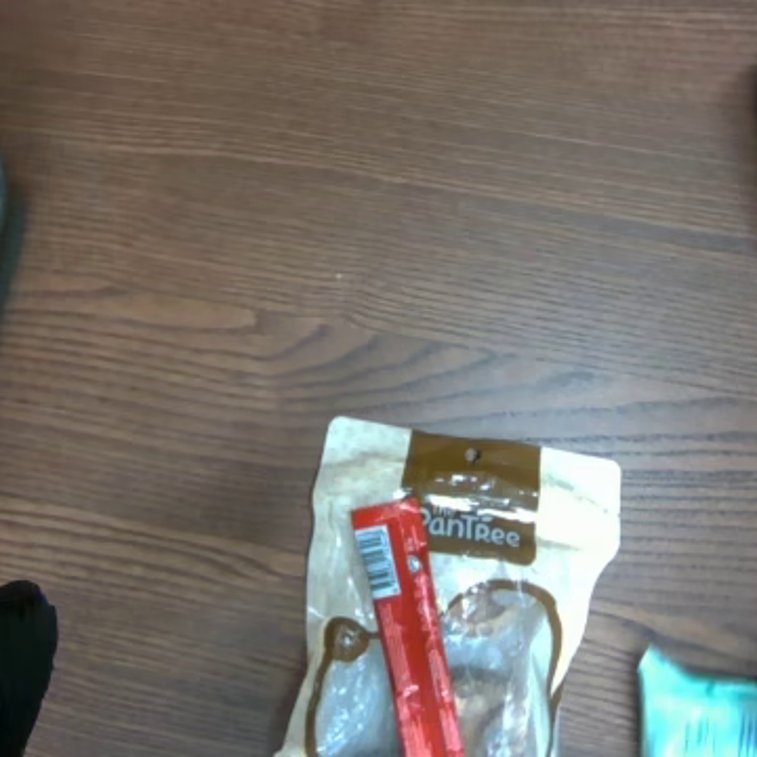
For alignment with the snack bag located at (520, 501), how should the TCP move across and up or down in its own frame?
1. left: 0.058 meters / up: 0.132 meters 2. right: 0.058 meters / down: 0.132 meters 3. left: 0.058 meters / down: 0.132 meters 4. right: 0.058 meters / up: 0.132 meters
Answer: 2
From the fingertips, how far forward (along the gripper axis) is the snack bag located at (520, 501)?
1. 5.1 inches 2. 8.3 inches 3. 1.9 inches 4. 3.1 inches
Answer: 2
